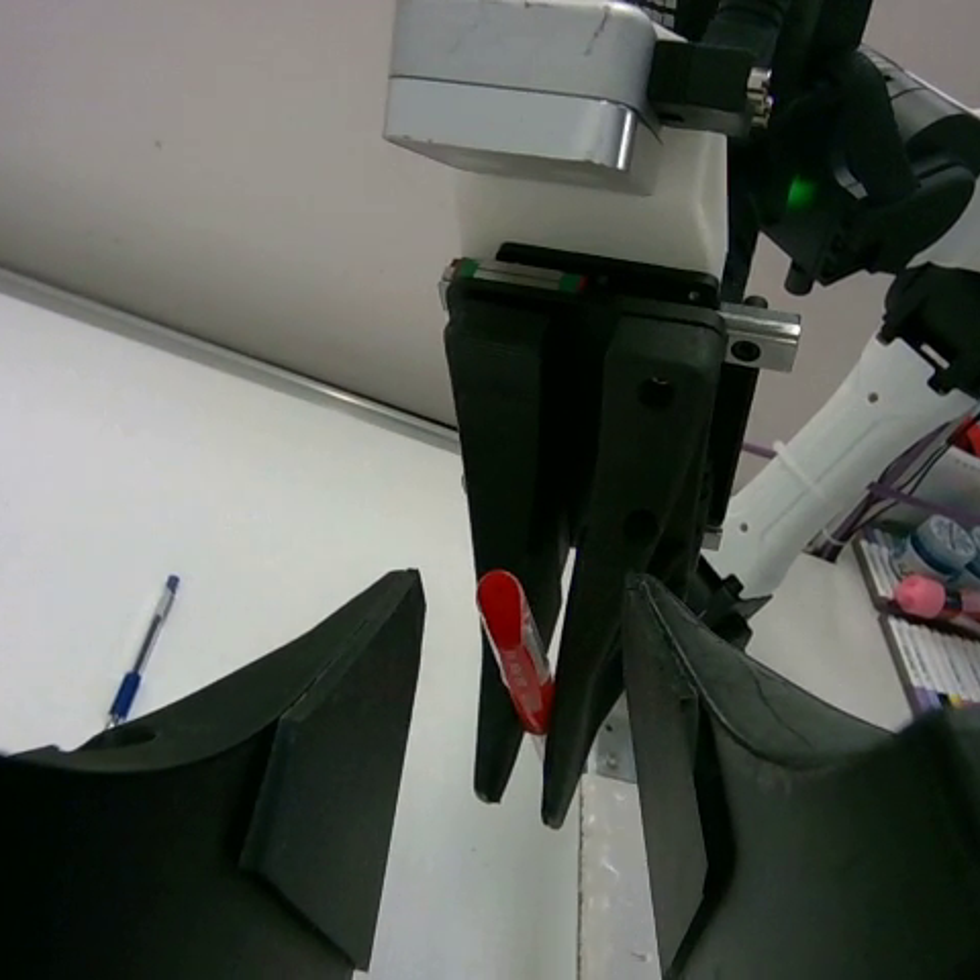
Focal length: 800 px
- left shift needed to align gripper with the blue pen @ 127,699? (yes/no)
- Yes.
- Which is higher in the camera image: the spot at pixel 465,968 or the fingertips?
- The fingertips.
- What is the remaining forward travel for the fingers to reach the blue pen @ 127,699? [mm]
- 142 millimeters.
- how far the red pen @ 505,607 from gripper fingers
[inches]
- 0.2 inches.
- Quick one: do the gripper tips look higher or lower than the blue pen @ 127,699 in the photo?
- Higher.
